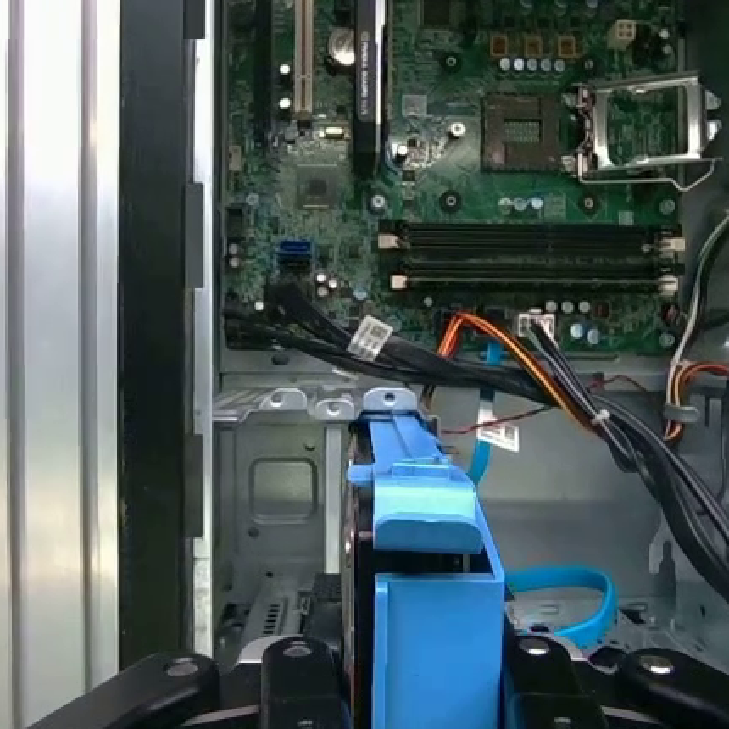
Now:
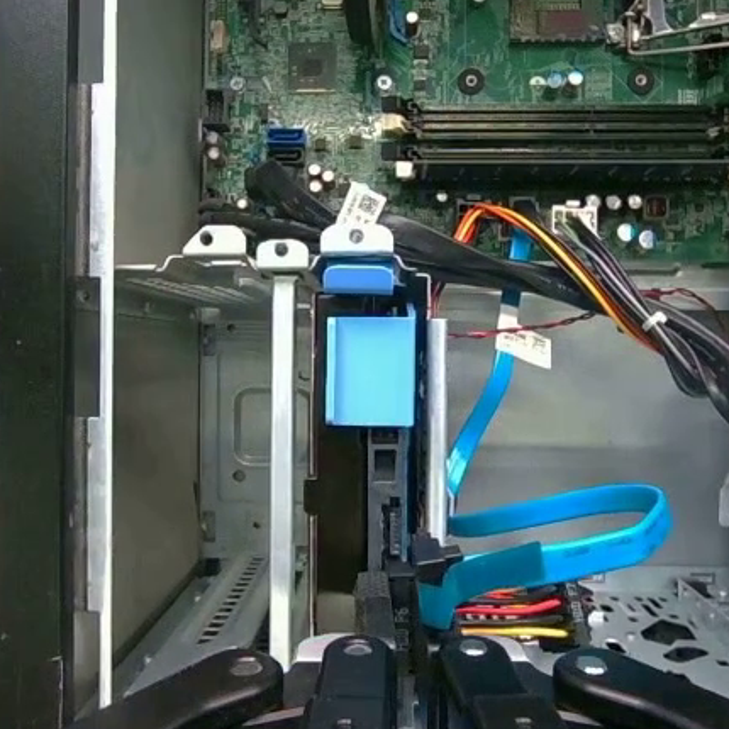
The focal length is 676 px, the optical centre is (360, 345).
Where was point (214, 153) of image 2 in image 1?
[234, 262]
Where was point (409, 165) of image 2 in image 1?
[402, 279]
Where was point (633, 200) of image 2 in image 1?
[583, 306]
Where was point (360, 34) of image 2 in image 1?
[362, 172]
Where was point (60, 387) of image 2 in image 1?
[177, 520]
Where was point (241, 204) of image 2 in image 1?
[258, 305]
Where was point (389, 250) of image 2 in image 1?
[412, 406]
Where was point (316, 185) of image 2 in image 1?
[322, 291]
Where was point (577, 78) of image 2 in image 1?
[538, 203]
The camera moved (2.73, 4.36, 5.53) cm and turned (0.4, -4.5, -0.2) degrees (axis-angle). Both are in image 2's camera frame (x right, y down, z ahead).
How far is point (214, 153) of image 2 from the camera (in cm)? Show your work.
In image 1: (234, 262)
Lens distortion: small
With the camera's turn undone = (234, 262) rotated by (-0.4, 4.5, 0.2) degrees = (289, 267)
Parallax in y = 267 - 153 = 114 px
Pixels from centre = 267 - 345 = -78 px
Depth = (focal length * move down - pixels from centre * move ahead) / parallax = (676 * 4.36 - (-78) * 5.53) / 114 = (2947.36 - (-431.34)) / 114 = 3378.7 / 114 = 29.6 cm
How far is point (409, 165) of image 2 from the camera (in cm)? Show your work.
In image 1: (402, 279)
Lens distortion: small
With the camera's turn undone = (402, 279) rotated by (-0.4, 4.5, 0.2) degrees = (456, 283)
Parallax in y = 283 - 165 = 118 px
Pixels from centre = 283 - 345 = -62 px
Depth = (focal length * move down - pixels from centre * move ahead) / parallax = (676 * 4.36 - (-62) * 5.53) / 118 = (2947.36 - (-342.86)) / 118 = 3290.22 / 118 = 27.9 cm
